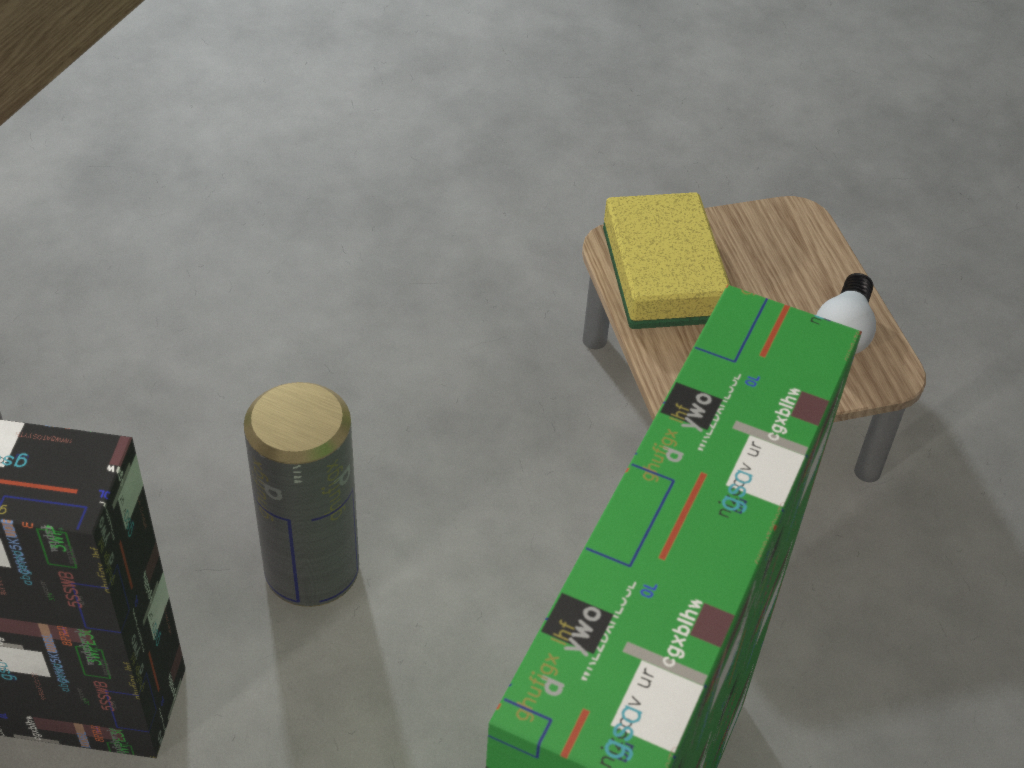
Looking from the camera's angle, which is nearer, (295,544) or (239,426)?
(295,544)

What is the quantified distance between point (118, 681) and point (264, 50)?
2.007ft

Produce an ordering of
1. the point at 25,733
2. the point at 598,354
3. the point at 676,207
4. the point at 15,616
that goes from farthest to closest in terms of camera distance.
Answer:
the point at 598,354 → the point at 676,207 → the point at 25,733 → the point at 15,616

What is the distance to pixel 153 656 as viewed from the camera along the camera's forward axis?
71.9 centimetres

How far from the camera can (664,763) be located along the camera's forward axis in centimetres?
44.4

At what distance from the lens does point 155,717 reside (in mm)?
737

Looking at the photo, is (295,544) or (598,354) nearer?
(295,544)

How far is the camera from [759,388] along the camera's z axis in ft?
1.799

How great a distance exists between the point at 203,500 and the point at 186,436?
2.01 inches

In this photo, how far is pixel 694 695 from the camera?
18.13 inches

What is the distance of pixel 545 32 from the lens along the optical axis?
46.79 inches

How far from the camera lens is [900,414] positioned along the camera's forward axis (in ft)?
2.777

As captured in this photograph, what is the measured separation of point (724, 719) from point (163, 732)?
295 mm

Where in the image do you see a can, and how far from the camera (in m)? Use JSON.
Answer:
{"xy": [304, 492], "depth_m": 0.734}

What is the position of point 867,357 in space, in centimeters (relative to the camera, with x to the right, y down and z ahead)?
(20.3, -1.5, 84.1)

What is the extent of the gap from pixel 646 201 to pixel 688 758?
446 mm

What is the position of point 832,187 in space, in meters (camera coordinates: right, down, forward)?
(0.234, -0.143, 1.075)

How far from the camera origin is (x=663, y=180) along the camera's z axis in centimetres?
107.2
